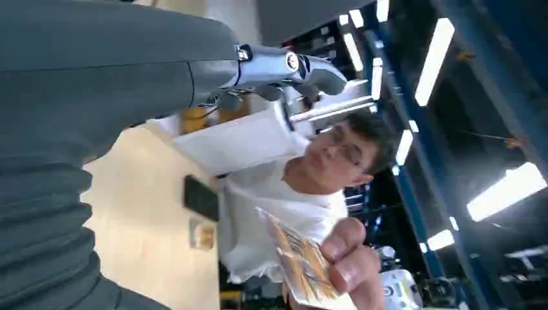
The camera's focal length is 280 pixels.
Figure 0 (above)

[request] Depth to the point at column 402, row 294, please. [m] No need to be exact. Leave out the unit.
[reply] 1.5
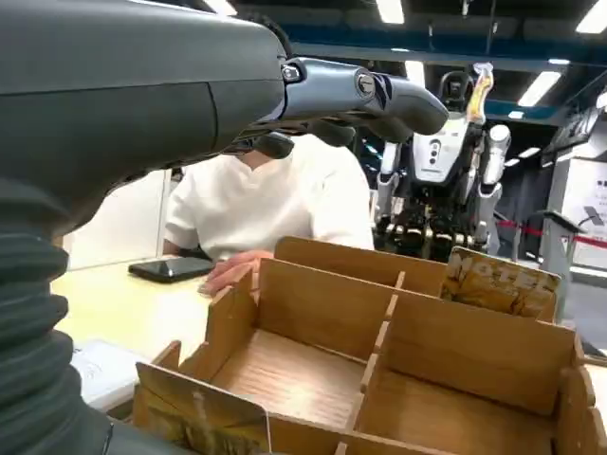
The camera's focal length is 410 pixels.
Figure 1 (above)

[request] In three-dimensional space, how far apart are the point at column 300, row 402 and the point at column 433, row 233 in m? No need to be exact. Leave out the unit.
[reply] 1.7
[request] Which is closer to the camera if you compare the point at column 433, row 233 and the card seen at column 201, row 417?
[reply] card seen at column 201, row 417
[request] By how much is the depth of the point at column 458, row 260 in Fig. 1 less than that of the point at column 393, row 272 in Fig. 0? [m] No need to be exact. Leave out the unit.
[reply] 1.3
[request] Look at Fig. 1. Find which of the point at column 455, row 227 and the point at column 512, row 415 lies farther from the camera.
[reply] point at column 455, row 227
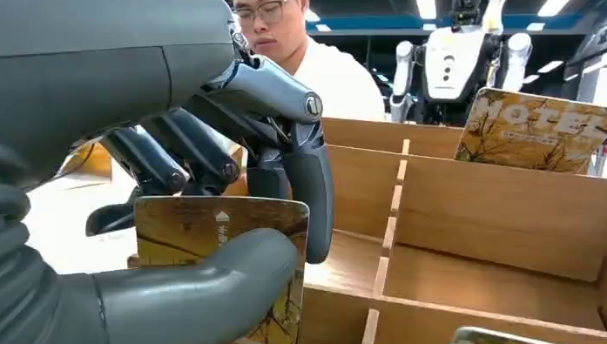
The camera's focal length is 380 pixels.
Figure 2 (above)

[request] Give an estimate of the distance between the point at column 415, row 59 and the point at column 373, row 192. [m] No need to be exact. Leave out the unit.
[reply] 1.7
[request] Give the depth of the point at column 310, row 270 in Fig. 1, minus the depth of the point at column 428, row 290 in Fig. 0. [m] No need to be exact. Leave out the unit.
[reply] -1.2
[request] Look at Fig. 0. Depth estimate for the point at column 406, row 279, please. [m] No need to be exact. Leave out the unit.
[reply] 1.5
